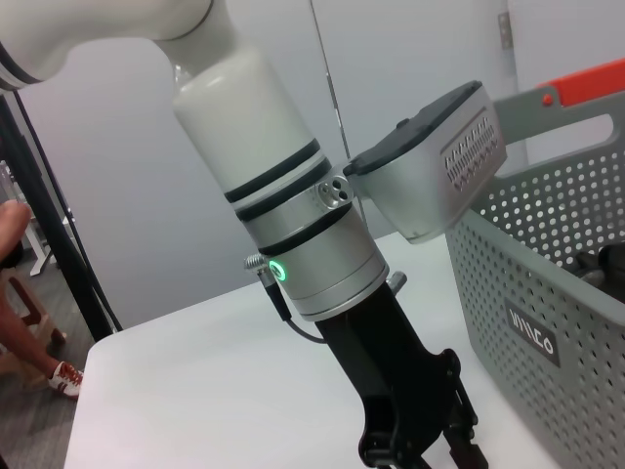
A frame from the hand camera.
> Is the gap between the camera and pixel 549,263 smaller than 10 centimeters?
no
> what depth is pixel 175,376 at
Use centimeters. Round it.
58
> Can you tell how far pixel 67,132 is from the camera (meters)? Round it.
0.75
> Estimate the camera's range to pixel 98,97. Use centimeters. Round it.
74
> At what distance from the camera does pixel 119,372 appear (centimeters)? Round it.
62
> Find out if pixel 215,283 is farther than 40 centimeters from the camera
yes
